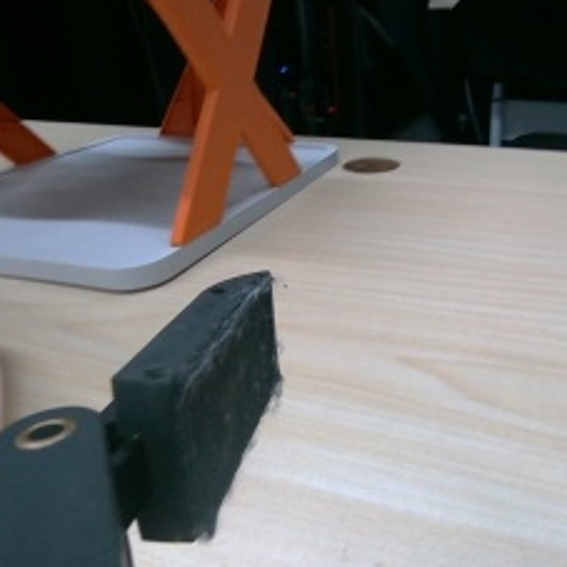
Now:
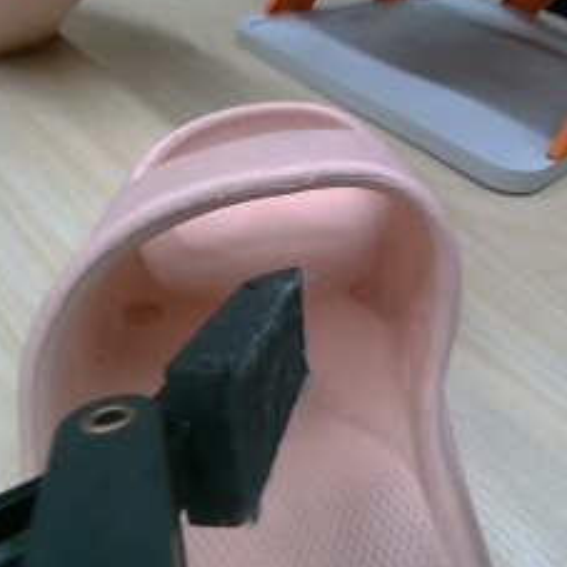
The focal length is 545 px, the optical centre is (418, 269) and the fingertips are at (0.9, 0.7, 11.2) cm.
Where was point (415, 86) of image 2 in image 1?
[39, 228]
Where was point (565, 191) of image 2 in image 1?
[206, 269]
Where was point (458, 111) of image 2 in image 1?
[83, 236]
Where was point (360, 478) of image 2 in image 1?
out of view
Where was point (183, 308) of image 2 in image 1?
out of view
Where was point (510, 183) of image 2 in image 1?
[138, 280]
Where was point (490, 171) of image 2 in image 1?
[114, 276]
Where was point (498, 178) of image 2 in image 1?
[124, 280]
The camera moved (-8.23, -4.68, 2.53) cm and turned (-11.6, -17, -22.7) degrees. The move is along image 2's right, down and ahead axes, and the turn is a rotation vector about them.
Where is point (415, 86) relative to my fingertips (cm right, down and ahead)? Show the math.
In image 1: (39, 228)
Lens distortion: small
Without the rotation = (39, 228) rotated by (11.6, 17, 22.7) degrees = (286, 25)
Disparity in x = 286 − 415 = -129 px
Pixels from centre = 286 − 418 = -132 px
Depth = (focal length × move right − pixels from centre × move ahead) ÷ disparity = (545 × (-8.23) − (-132) × 2.53) ÷ (-129) = (-4485.35 − (-333.96)) ÷ (-129) = -4151.39 ÷ (-129) = 32.2 cm
Right of the camera = (x − centre x) × depth ÷ focal length = (415 − 418) × 32.2 ÷ 545 = -0.2 cm
Down from the camera = (y − centre y) × depth ÷ focal length = (86 − 269) × 32.2 ÷ 545 = -10.8 cm
From the fingertips = (right, down, depth) − fingertips = (-0.2, -10.8, 32.2) − (0.9, 0.7, 11.2) = (-1.1, -11.5, 21.0) cm
Between the fingers? no
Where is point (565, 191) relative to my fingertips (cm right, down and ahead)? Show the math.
In image 1: (206, 269)
Lens distortion: small
Without the rotation = (206, 269) rotated by (11.6, 17, 22.7) degrees = (407, 114)
Disparity in x = 407 − 565 = -158 px
Pixels from centre = 407 − 418 = -11 px
Depth = (focal length × move right − pixels from centre × move ahead) ÷ disparity = (545 × (-8.23) − (-11) × 2.53) ÷ (-158) = (-4485.35 − (-27.83)) ÷ (-158) = -4457.52 ÷ (-158) = 28.2 cm
Right of the camera = (x − centre x) × depth ÷ focal length = (565 − 418) × 28.2 ÷ 545 = 7.6 cm
Down from the camera = (y − centre y) × depth ÷ focal length = (191 − 269) × 28.2 ÷ 545 = -4.0 cm
From the fingertips = (right, down, depth) − fingertips = (7.6, -4.0, 28.2) − (0.9, 0.7, 11.2) = (6.7, -4.7, 17.0) cm
Between the fingers? no
